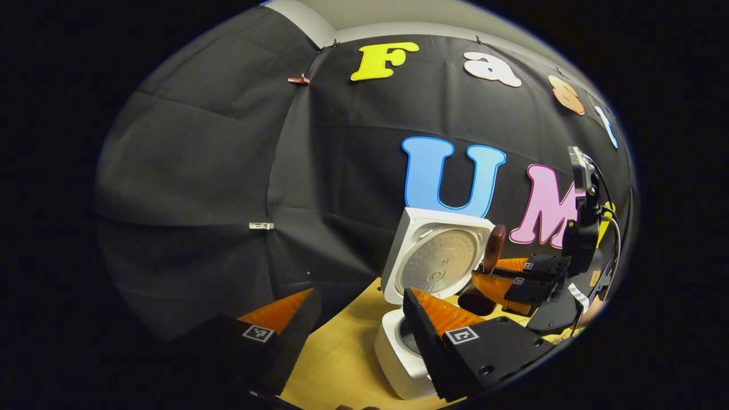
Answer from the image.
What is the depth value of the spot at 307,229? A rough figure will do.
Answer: ~72cm
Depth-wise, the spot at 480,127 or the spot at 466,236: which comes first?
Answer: The spot at 466,236
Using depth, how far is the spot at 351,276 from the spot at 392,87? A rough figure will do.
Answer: ~92cm
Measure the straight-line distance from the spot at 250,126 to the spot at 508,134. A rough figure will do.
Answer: ~87cm
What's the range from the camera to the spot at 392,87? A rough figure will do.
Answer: ~52cm
